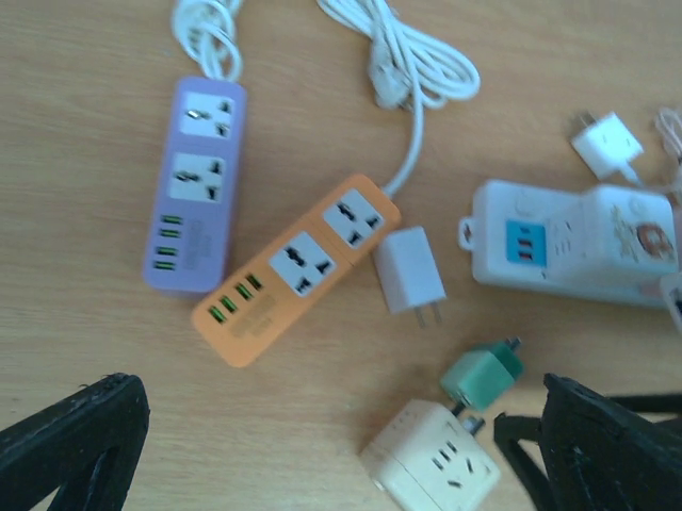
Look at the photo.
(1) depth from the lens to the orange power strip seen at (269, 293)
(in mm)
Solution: 271 millimeters.
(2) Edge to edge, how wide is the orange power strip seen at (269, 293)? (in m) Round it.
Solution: 0.05 meters.
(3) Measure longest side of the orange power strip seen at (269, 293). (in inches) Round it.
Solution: 6 inches.
